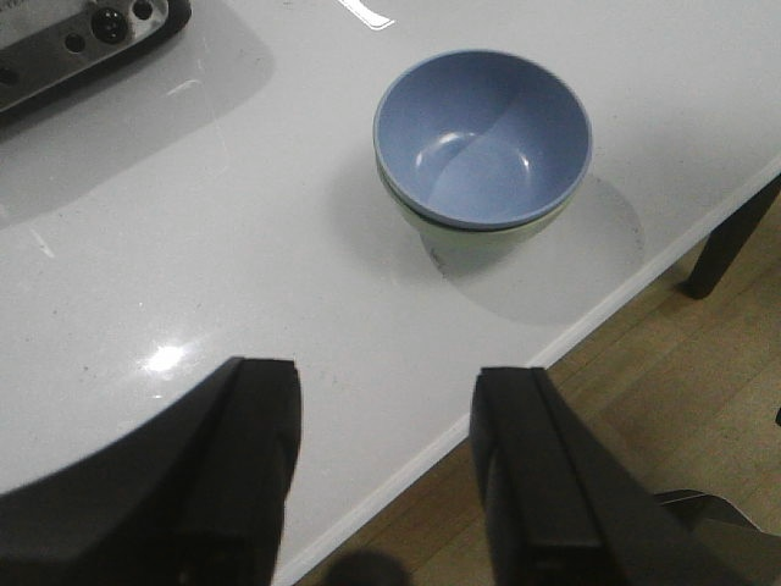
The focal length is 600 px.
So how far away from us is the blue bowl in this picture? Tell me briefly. The estimated depth of the blue bowl from the camera is 430 mm.
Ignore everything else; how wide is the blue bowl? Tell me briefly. For the blue bowl, the width is 132 mm.
